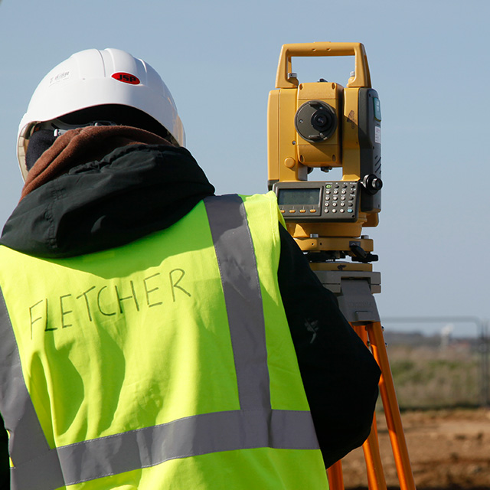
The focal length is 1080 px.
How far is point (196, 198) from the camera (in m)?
1.451
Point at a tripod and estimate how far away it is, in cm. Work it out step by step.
Position in the image: (370, 334)
Opposite edges: (351, 263), (386, 488)
Span in pixels = √((386 − 351)² + (488 − 263)²) = 228 px
Physical span ≈ 45.7 cm
Depth = focal length × physical span / span in pixels = 1080 × 45.7 / 228 = 216.5 cm
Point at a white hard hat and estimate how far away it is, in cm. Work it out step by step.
Position in the image: (99, 89)
Opposite edges: (31, 100), (165, 85)
Span in pixels = √((165 − 31)² + (100 − 85)²) = 135 px
Physical span ≈ 21.5 cm
Depth = focal length × physical span / span in pixels = 1080 × 21.5 / 135 = 172.0 cm
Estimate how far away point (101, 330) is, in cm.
139.4
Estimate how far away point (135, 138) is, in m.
1.486
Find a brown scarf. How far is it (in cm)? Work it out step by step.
Position in the image: (83, 150)
Opposite edges: (28, 173), (160, 136)
Span in pixels = √((160 − 28)² + (173 − 136)²) = 137 px
Physical span ≈ 18.3 cm
Depth = focal length × physical span / span in pixels = 1080 × 18.3 / 137 = 144.3 cm
